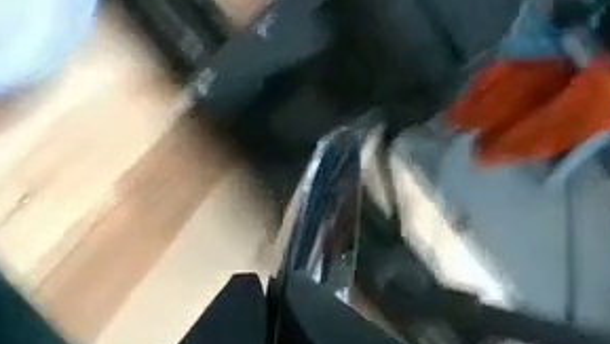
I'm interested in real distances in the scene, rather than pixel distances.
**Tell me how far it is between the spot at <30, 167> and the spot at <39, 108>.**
35 millimetres

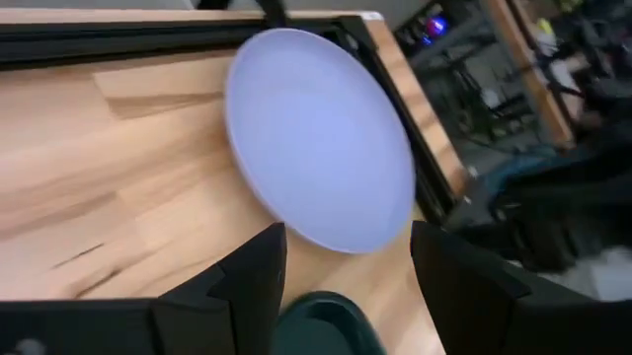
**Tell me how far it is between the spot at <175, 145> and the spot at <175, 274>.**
101 millimetres

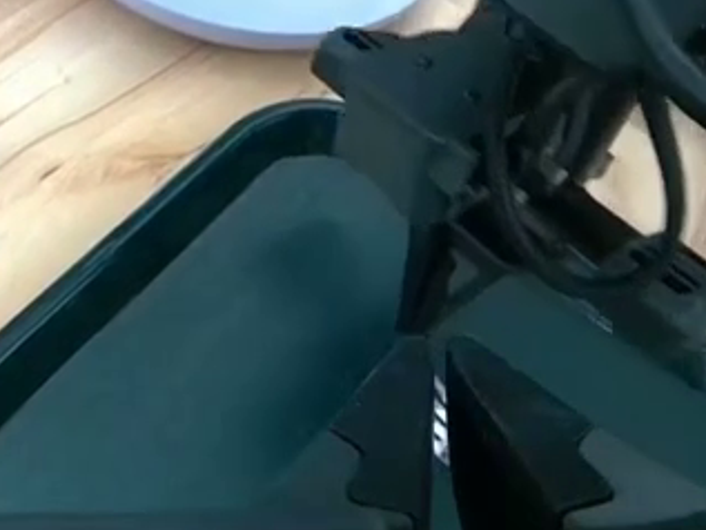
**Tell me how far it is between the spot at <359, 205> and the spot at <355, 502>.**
316 millimetres

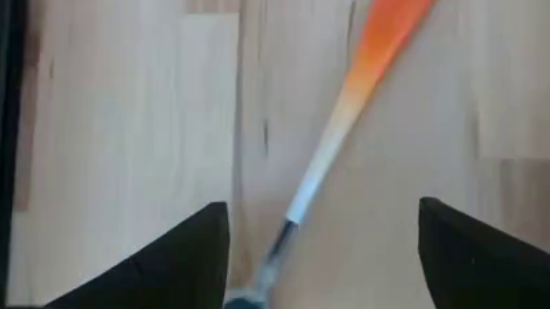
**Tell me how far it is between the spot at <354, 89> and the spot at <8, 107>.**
144 millimetres

